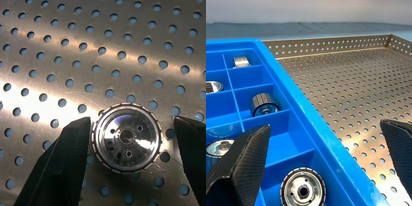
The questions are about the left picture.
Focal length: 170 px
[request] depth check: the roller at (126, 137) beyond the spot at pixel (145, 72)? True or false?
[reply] false
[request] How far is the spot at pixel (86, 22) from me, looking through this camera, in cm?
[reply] 14.5
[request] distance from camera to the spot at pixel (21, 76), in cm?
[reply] 13.9
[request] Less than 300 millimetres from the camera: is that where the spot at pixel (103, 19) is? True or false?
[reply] true
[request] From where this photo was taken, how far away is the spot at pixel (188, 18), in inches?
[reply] 5.2
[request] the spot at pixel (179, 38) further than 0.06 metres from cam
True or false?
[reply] true
